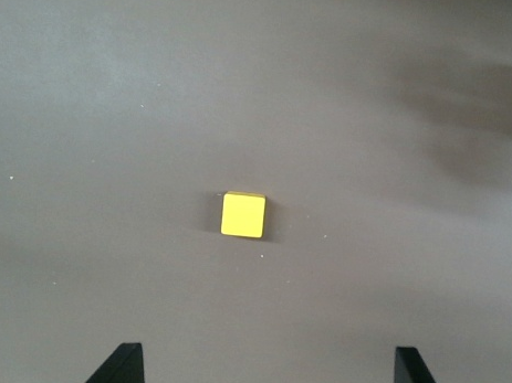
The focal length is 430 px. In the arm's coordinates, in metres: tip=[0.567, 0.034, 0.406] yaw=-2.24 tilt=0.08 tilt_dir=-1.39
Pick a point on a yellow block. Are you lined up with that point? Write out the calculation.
Yellow block: pixel (243, 208)
Going straight down, the gripper lands at: (275, 228)
Offset right in the image ≈ -0.038 m
Offset up in the image ≈ 0.031 m
Image right, in the arm's axes = (cos(yaw), sin(yaw)) = (cos(-2.24), sin(-2.24)) = (-0.620, -0.784)
Image up, in the arm's axes = (-sin(yaw), cos(yaw)) = (0.784, -0.620)
Move = offset right * image right + offset up * image up = -0.038 * (-0.620, -0.784) + 0.031 * (0.784, -0.620) = (0.048, 0.011) m
Goal = tip + move = (0.567, 0.034) + (0.048, 0.011) = (0.615, 0.045) m
Distance to move = sqrt(0.048^2 + 0.011^2) = 0.049 m
Lined up (within 0.02 m)? 0.049 >= 0.02, so no
